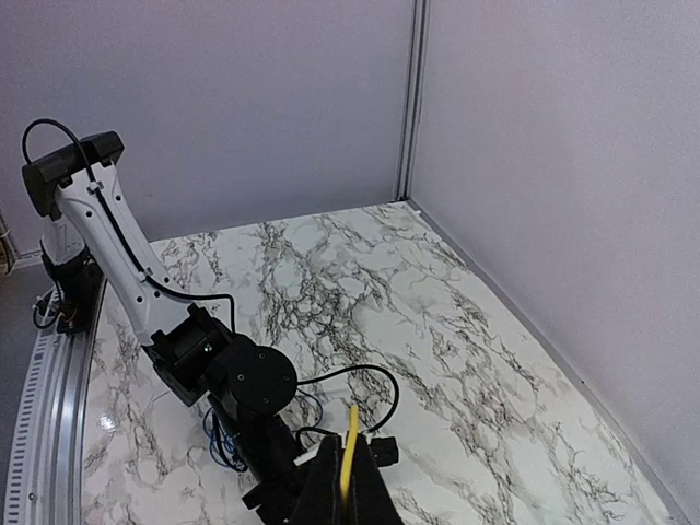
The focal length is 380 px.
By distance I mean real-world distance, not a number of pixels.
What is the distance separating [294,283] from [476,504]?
0.46 m

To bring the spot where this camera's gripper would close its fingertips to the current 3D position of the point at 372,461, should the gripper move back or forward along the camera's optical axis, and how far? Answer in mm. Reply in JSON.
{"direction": "back", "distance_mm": 18}

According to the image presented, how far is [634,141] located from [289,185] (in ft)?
2.37

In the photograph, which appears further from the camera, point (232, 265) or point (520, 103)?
point (232, 265)

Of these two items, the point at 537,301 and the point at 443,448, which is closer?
the point at 443,448

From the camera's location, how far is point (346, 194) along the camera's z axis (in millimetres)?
951

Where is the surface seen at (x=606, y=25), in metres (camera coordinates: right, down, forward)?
(0.350, -0.308, 0.344)

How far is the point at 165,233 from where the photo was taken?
842 millimetres

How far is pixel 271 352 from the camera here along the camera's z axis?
11.89 inches

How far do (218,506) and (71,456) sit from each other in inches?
8.59

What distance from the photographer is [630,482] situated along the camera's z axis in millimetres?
341

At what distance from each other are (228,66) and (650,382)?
917 mm

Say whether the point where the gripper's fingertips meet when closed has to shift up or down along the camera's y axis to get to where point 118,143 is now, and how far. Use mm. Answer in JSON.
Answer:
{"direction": "up", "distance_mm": 165}

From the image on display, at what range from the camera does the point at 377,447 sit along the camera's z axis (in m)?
0.31

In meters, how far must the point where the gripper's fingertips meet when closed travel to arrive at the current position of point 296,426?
0.39

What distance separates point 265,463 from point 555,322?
0.50 m

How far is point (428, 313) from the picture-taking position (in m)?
0.61

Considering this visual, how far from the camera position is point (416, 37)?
0.76m

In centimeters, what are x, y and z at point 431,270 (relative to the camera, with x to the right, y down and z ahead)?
(17.3, 2.1, 70.9)

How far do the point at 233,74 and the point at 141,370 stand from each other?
0.59 meters

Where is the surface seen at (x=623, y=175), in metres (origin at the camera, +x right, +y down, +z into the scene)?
(0.371, -0.110, 0.390)

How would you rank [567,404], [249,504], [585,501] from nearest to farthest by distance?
1. [249,504]
2. [585,501]
3. [567,404]

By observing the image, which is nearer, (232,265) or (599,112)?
(599,112)

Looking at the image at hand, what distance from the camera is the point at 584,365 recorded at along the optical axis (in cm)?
49.8

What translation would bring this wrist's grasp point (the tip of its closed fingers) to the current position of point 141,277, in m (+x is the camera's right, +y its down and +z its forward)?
(-0.185, -0.035, 0.221)

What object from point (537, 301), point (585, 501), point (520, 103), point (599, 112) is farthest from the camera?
point (537, 301)

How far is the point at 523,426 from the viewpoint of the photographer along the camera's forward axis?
0.44 meters
